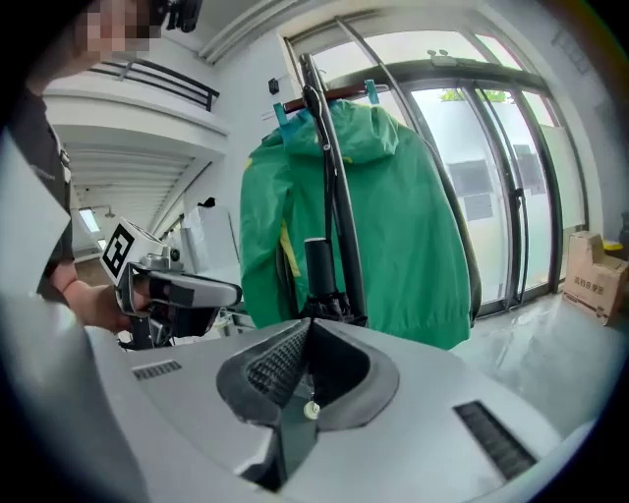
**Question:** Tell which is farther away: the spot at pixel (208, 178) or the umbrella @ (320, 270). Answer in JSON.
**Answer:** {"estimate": "spot at pixel (208, 178)"}

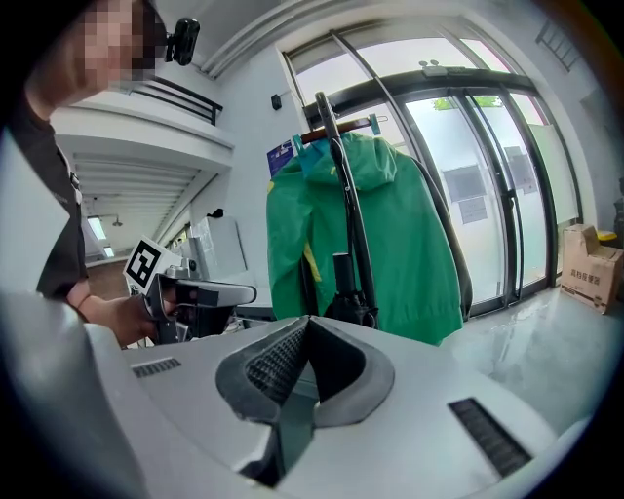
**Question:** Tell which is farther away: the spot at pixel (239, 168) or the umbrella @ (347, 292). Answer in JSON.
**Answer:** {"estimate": "spot at pixel (239, 168)"}

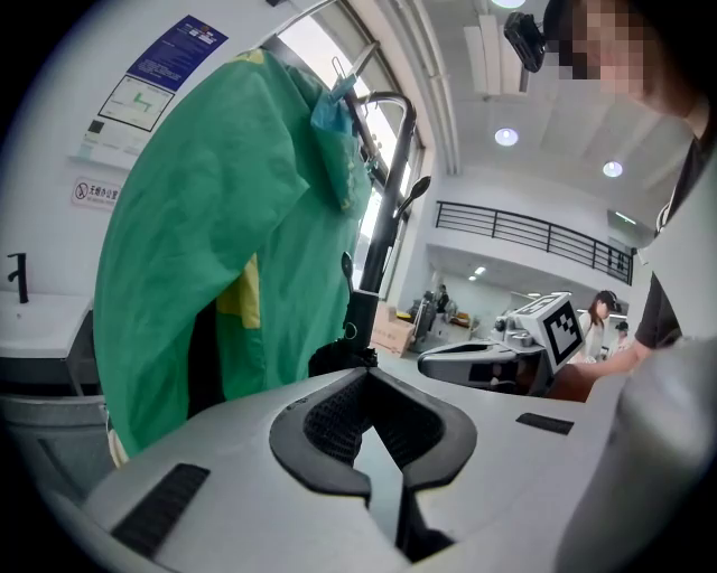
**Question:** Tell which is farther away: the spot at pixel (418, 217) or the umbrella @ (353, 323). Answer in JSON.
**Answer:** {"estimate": "spot at pixel (418, 217)"}

